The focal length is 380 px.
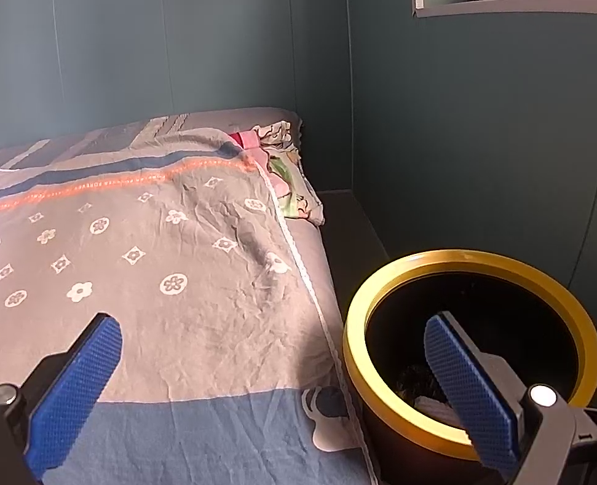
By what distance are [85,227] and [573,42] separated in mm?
891

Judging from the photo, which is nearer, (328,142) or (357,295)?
(357,295)

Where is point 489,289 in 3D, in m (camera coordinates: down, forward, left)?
(0.063, 0.429, -0.239)

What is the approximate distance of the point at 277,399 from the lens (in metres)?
0.352

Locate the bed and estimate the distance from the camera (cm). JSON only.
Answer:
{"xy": [124, 275], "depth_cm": 56.1}

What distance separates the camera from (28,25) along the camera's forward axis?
4.416ft

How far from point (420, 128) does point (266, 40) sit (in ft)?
3.244

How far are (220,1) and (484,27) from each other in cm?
134.5

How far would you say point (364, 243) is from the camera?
1488 mm

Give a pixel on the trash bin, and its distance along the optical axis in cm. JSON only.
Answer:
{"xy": [513, 326], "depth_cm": 41.1}

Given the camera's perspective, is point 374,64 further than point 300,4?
No

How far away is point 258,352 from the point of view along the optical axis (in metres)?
0.413

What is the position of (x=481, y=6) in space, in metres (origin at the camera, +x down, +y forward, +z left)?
(-0.424, 0.539, -0.350)

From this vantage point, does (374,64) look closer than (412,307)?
No

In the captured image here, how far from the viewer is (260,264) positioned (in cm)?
56.1

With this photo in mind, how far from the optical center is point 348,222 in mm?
1657

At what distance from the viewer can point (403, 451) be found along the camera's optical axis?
10.75 inches

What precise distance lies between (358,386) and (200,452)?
0.154m

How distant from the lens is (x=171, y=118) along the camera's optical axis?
163.0 cm
